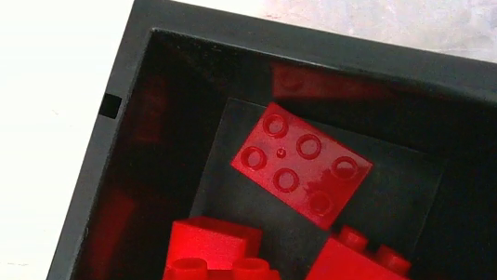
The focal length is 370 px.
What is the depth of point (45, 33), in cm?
22.0
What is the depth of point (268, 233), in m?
0.167
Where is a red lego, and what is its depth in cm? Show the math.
Pixel: (290, 157)
Edges: (252, 132), (349, 197)
Apparent size = √((349 − 252)² + (197 − 132)²) = 117 px
Actual size ≈ 4.5 cm
Distance from the camera = focal length × actual size / apparent size = 370 × 4.5 / 117 = 14.2 cm
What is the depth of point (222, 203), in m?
0.175
